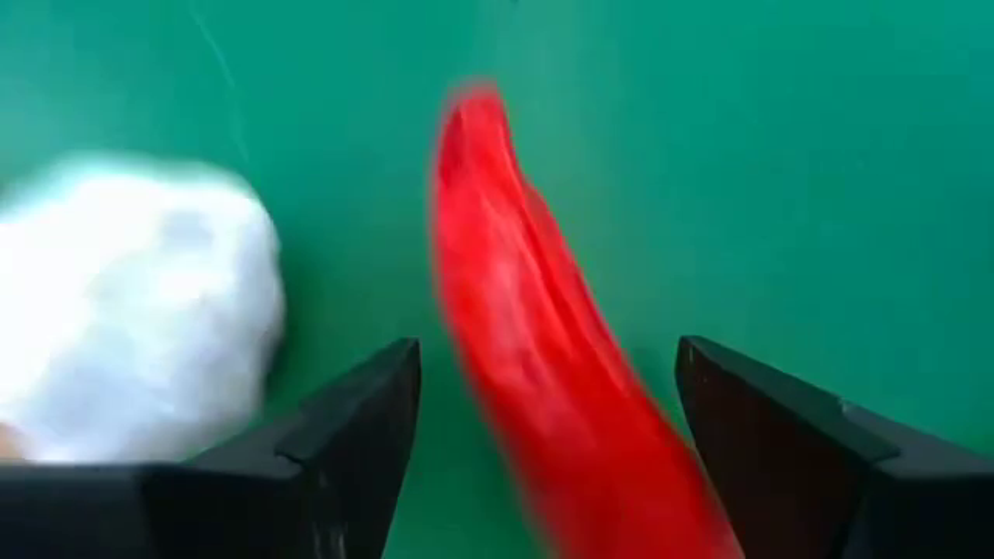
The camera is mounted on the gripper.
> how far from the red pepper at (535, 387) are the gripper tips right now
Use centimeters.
0.5cm.
